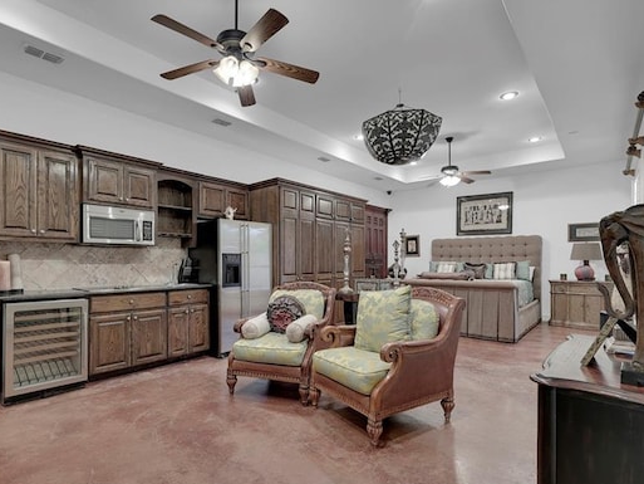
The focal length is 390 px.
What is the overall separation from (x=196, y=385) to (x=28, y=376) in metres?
1.44

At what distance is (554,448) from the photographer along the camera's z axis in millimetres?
1242

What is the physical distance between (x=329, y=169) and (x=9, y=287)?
16.6 feet

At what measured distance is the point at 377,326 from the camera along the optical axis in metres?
3.01

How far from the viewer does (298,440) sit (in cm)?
254

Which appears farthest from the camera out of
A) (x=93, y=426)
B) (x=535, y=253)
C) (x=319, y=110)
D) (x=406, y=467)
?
(x=535, y=253)

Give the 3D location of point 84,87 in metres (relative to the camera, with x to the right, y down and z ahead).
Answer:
(-2.40, -1.55, 3.84)

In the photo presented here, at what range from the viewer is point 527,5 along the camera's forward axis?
2643mm

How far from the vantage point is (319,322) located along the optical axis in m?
3.44

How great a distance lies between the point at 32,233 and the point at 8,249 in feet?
1.19

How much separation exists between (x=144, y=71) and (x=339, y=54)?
6.28 feet

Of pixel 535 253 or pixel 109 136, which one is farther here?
pixel 535 253

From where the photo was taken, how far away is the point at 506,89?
4677mm

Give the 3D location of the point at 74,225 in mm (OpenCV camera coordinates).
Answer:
(-2481, -162, 3793)

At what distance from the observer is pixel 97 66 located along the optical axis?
3441 mm

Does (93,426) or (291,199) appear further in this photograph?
(291,199)

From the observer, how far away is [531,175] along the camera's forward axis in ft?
25.1

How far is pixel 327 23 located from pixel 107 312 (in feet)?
11.1

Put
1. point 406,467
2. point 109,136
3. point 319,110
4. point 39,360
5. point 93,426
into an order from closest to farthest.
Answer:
1. point 406,467
2. point 93,426
3. point 39,360
4. point 109,136
5. point 319,110

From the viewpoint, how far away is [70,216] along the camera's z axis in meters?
3.76

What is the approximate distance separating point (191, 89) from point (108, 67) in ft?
2.92

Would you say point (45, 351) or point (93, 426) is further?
point (45, 351)

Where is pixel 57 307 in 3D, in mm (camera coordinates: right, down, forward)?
(-2371, 585, 3367)
